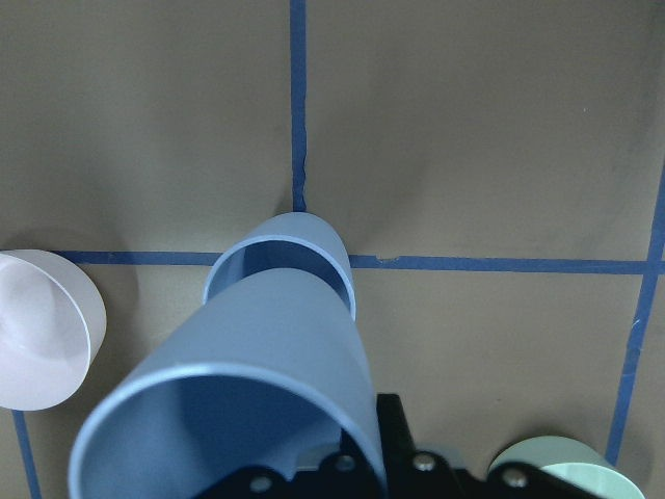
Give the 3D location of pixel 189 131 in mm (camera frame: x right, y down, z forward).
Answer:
(-96, -78, 321)

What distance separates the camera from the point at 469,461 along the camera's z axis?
38.4 cm

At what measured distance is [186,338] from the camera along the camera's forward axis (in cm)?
13.3

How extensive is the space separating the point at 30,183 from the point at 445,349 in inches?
12.55

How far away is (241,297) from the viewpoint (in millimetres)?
160

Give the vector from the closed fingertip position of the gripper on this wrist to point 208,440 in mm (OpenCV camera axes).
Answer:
(-56, 10, 10)

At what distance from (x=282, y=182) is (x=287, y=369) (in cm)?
22.5

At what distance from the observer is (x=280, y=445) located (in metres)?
0.18

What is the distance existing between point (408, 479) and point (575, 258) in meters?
0.27

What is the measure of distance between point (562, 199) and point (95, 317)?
325 millimetres

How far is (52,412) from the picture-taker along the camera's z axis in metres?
0.40

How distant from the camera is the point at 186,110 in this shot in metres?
0.32

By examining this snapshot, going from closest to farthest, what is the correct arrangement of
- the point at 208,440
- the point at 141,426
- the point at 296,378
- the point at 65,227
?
the point at 296,378 < the point at 141,426 < the point at 208,440 < the point at 65,227

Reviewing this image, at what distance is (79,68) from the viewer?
314mm

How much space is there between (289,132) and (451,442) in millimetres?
267

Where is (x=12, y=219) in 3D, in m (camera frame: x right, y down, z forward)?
(-0.231, -0.021, 0.346)

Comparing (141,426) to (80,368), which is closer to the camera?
(141,426)

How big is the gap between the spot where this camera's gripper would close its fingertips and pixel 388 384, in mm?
214

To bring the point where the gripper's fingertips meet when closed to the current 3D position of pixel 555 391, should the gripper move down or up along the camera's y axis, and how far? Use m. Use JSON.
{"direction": "down", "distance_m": 0.048}

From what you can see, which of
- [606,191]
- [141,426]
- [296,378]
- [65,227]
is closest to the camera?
[296,378]

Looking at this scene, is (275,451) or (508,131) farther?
(508,131)

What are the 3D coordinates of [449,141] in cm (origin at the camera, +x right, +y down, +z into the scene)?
(7.4, -7.0, 31.3)

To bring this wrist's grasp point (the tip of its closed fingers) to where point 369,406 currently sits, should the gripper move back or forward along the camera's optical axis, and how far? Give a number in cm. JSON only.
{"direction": "back", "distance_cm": 2.5}

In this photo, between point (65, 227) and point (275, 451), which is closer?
point (275, 451)

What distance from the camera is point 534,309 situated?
1.124ft

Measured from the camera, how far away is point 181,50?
0.31 meters

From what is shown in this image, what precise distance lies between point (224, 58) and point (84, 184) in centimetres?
13.2
